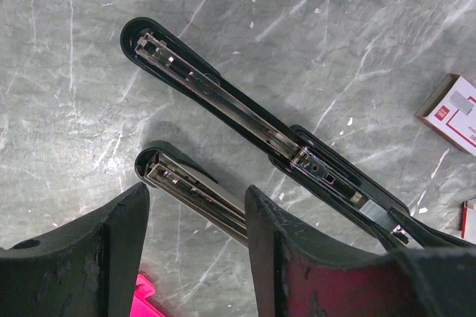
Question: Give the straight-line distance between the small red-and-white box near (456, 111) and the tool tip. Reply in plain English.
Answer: Around 22.6 cm, I'd say.

